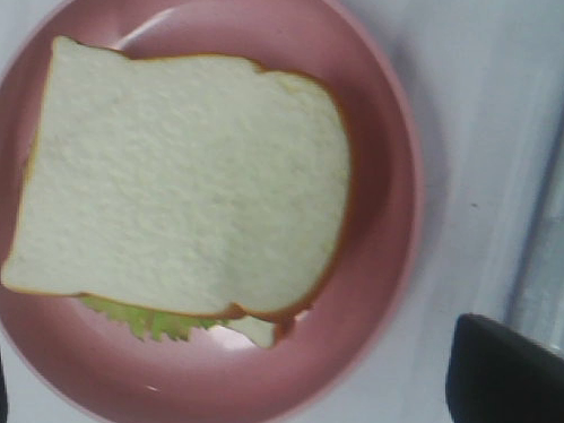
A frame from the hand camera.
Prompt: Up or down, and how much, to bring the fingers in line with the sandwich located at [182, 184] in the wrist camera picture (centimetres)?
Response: 0.6 centimeters up

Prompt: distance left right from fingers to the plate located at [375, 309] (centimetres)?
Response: 6.5 centimeters right

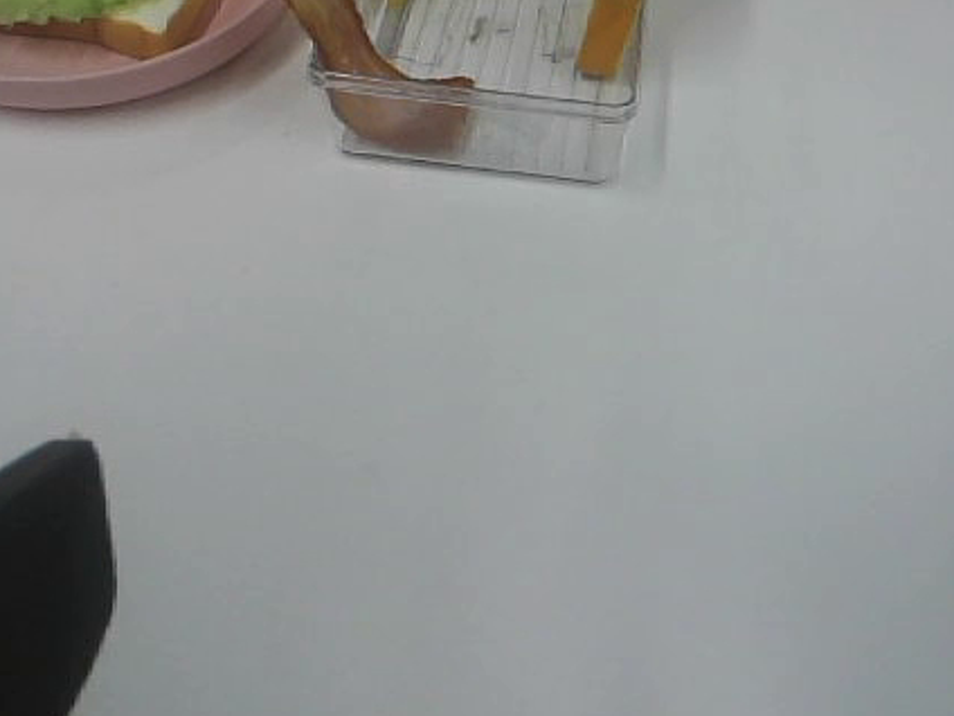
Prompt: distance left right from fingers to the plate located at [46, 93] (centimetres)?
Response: 20.1 centimeters left

